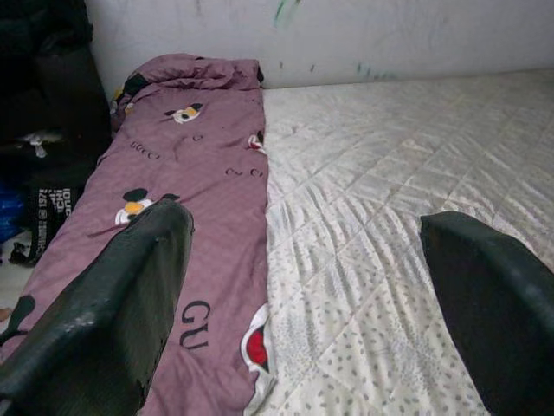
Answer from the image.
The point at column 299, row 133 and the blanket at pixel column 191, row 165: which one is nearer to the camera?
Should be the blanket at pixel column 191, row 165.
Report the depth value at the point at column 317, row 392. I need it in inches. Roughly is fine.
Depth: 18 in.
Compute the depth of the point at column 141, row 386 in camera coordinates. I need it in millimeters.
It's about 71 mm away.
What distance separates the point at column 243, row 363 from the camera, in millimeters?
I'd say 458 mm.
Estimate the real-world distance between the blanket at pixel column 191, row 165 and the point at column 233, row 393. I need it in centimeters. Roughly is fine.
Roughly 59 cm in a straight line.
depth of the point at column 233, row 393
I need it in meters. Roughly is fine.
Roughly 0.42 m from the viewpoint.
